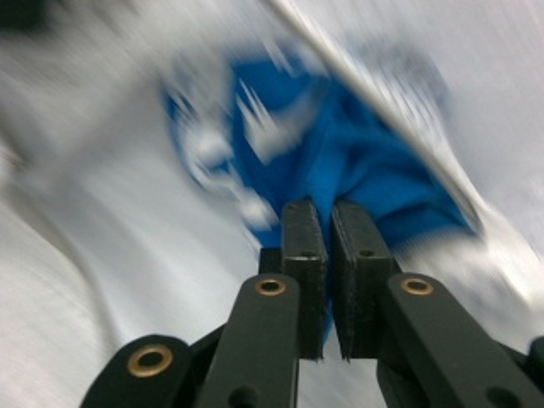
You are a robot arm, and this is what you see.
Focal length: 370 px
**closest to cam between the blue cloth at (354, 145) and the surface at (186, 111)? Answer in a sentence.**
From the camera's viewpoint, the closer of the blue cloth at (354, 145) and the surface at (186, 111) is the blue cloth at (354, 145).

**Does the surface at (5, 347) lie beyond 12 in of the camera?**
nope

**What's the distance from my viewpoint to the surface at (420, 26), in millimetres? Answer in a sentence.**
Seen from the camera, the surface at (420, 26) lies at a depth of 216 mm.

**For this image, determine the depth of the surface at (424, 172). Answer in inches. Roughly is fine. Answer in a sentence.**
The surface at (424, 172) sits 5 in from the camera.

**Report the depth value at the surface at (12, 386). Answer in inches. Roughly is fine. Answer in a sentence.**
The surface at (12, 386) has a depth from the camera of 5 in.

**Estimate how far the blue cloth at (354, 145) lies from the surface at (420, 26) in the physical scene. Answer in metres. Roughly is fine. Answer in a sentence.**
The Euclidean distance from the surface at (420, 26) to the blue cloth at (354, 145) measures 0.14 m.

